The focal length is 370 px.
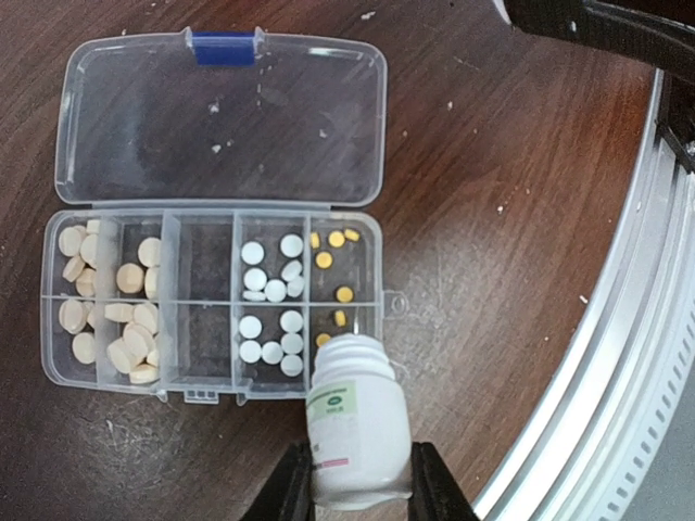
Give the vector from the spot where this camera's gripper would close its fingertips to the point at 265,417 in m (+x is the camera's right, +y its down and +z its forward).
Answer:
(-0.036, 0.003, 0.038)

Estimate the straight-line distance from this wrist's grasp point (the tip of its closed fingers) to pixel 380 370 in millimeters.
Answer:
27

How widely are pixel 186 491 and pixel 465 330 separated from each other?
0.448ft

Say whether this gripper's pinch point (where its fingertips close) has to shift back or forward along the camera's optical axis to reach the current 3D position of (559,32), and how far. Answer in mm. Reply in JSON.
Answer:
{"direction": "back", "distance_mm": 35}

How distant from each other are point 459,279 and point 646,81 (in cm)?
25.4

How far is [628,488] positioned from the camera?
0.164 m

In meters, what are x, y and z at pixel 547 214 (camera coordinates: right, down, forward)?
(0.096, -0.028, 0.165)

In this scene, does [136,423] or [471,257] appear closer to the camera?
[136,423]

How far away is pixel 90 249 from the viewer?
111 millimetres

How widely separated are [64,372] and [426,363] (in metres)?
0.146

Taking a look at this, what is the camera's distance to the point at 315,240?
13.9 cm

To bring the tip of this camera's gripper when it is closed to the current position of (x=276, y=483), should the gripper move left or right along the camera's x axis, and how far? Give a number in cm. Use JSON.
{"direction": "left", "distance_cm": 1.9}

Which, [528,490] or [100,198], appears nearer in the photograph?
[100,198]

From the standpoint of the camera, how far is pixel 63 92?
121mm

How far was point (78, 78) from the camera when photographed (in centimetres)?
12.3

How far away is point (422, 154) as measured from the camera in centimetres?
15.4

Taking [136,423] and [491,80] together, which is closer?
[136,423]

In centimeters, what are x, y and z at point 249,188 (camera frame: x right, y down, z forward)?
(-4.2, -3.3, 13.7)

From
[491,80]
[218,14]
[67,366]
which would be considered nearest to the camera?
[67,366]

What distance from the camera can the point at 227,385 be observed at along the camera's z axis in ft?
0.381

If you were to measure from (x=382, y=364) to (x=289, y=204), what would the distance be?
0.065 meters

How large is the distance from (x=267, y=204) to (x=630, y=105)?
256mm

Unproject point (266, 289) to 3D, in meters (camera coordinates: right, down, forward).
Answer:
(-0.033, 0.007, 0.132)

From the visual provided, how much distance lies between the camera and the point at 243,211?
124 millimetres

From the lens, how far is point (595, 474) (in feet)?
0.521

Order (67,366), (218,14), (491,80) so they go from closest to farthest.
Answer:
(67,366), (218,14), (491,80)

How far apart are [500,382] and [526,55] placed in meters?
0.183
